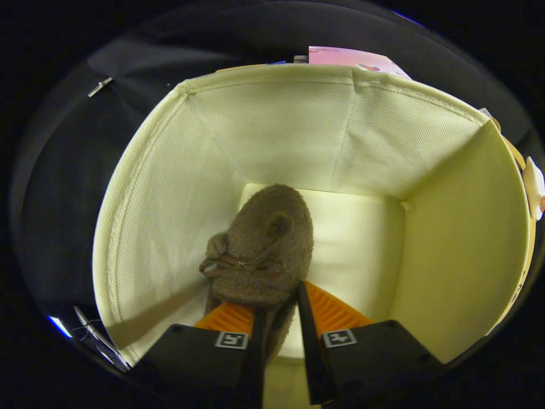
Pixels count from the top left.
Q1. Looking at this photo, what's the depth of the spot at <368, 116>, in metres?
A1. 0.082 metres

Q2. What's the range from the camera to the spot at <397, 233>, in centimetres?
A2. 17.1 centimetres

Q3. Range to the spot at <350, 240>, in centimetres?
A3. 18.4 centimetres

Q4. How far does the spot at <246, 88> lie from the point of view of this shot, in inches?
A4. 3.1 inches

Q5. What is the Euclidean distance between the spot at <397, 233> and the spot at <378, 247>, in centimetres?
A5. 2.9 centimetres

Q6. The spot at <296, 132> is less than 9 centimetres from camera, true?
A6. no

